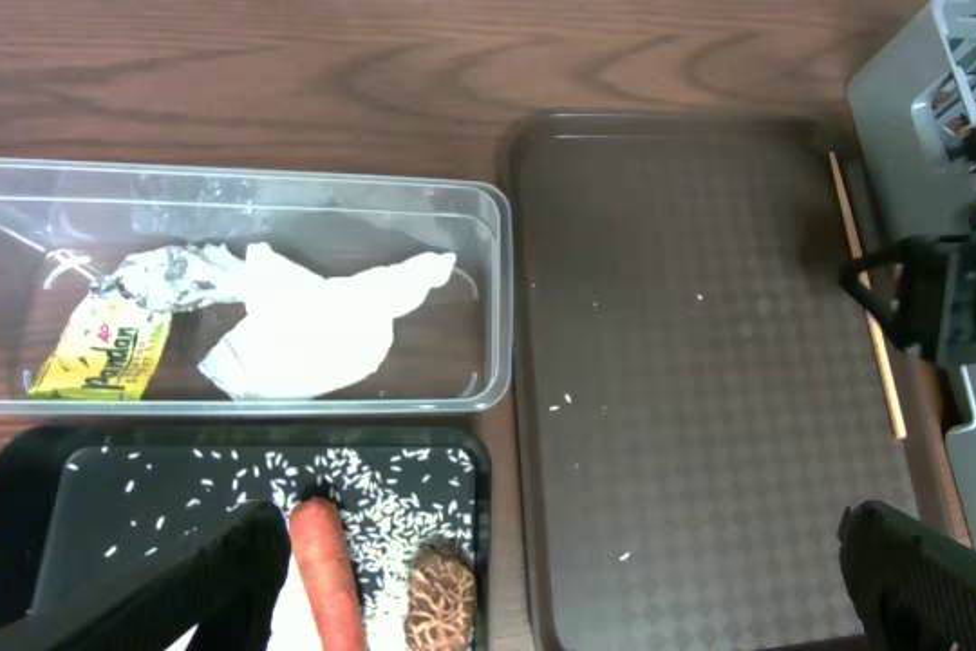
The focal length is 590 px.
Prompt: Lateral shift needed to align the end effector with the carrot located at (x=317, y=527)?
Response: left: 14.5 cm

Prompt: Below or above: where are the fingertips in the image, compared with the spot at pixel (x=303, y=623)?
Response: above

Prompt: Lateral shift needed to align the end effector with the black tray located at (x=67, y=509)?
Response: left: 29.9 cm

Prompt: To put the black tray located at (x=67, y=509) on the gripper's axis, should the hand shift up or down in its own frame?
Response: down

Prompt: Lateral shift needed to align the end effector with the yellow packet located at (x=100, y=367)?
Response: left: 26.2 cm

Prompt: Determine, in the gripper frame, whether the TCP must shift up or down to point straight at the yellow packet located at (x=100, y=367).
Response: down

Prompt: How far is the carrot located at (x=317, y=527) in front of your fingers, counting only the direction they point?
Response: about 18.2 cm

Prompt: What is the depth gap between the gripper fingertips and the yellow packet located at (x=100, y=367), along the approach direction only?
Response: about 21.0 cm

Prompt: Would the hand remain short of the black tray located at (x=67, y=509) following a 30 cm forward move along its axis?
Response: no

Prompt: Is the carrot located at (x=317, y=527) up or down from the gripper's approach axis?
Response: down

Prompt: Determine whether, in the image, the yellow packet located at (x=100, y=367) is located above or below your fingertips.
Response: above

